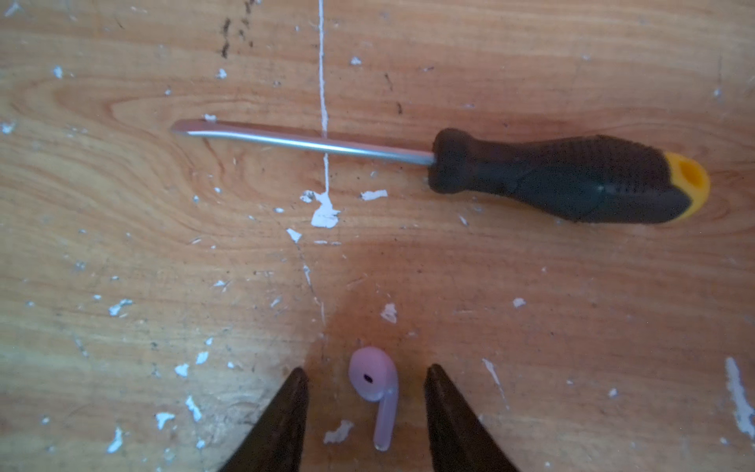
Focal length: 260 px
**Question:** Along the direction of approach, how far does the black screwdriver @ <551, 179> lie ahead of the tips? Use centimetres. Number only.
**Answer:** 2.1

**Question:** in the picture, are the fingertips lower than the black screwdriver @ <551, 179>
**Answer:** yes

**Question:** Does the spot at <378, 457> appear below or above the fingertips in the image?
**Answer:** below

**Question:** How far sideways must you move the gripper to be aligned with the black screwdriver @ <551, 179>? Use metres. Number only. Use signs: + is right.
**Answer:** +0.061

